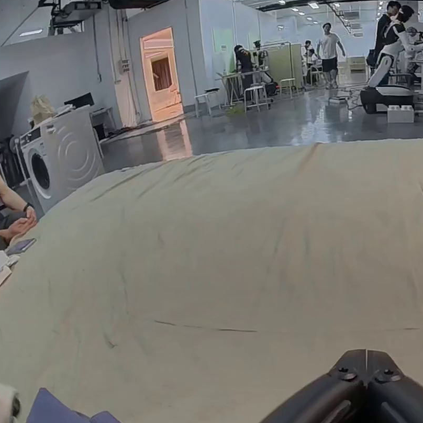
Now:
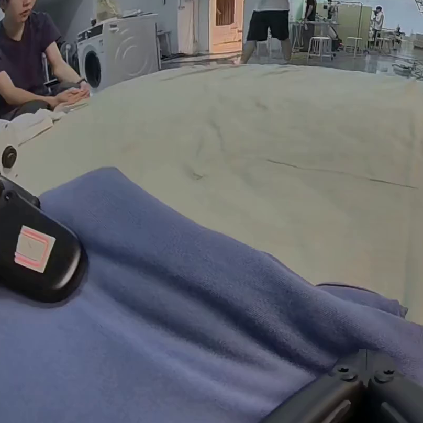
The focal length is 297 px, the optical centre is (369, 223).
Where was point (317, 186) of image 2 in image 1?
[185, 343]
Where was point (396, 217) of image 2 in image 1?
[232, 367]
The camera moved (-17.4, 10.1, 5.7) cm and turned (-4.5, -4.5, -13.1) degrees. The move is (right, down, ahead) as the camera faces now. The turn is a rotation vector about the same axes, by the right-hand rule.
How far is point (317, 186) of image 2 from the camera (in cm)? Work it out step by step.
Same point in image 1: (185, 343)
Lens distortion: too large to triangulate
Depth by eye ≈ 26.0 cm
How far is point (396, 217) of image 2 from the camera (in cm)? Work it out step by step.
Same point in image 1: (232, 367)
Lens distortion: too large to triangulate
Depth by eye ≈ 23.6 cm
